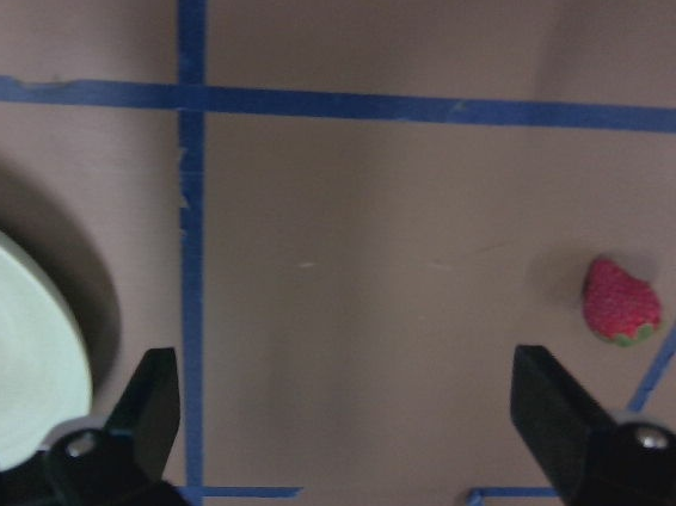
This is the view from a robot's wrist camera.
4 centimeters forward along the gripper axis — would that still leave it short of the gripped strawberry at (x=621, y=304)? Answer yes or no. yes
Which way is the gripped strawberry at (x=621, y=304) from the gripper, left or right? right
